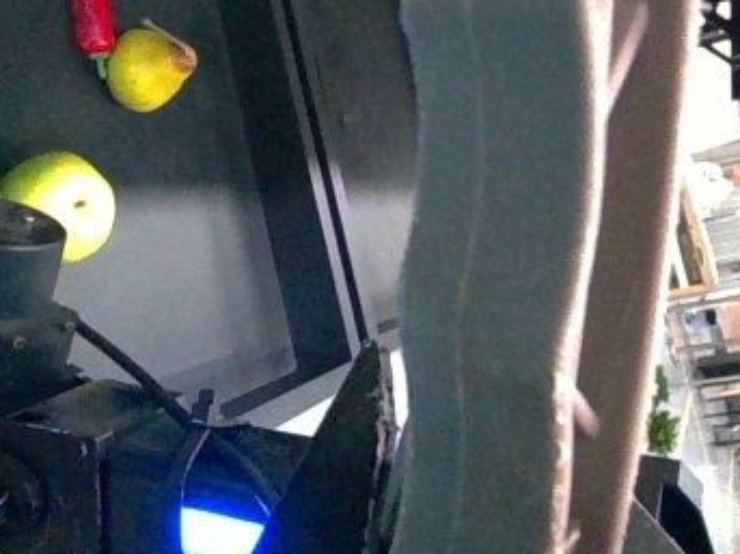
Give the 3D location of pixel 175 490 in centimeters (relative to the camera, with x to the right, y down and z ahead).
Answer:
(-6.8, 7.4, 30.9)

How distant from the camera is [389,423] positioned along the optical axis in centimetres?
8.6

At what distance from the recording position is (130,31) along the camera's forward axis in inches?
28.76

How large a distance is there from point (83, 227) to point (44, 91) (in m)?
0.142

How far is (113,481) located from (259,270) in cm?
57.8

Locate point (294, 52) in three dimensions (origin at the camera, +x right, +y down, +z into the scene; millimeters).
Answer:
(-83, -246, 920)

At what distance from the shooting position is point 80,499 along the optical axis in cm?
32.2

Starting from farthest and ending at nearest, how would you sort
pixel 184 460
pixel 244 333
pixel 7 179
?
pixel 244 333 > pixel 7 179 > pixel 184 460

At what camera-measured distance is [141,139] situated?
76.4cm

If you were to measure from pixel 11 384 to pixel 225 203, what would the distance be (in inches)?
20.74

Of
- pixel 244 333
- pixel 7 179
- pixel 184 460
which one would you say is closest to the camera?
pixel 184 460

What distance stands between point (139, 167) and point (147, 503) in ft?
1.606

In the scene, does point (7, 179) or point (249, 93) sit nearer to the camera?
point (7, 179)

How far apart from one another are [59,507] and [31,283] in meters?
0.093

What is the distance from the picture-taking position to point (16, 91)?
63.7cm

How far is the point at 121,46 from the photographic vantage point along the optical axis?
2.360ft

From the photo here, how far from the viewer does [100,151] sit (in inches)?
27.94

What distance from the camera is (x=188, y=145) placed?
0.826 m

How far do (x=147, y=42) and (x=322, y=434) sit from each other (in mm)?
699

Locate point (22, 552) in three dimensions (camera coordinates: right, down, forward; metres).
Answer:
(-0.134, 0.106, 0.339)

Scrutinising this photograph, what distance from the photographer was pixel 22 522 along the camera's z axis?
1.097ft

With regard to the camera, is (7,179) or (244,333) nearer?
(7,179)
